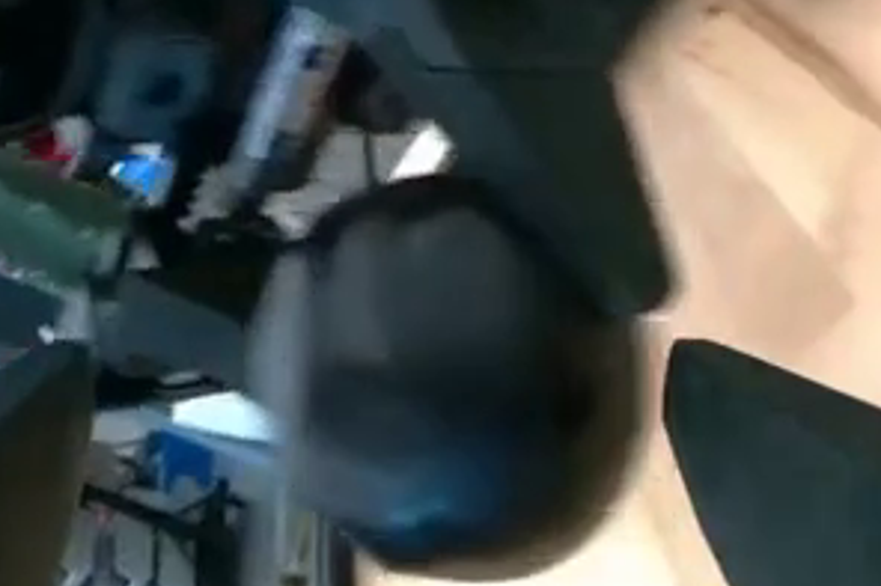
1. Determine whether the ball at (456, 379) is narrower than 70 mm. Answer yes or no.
yes
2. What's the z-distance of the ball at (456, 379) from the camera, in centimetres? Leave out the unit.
11.8
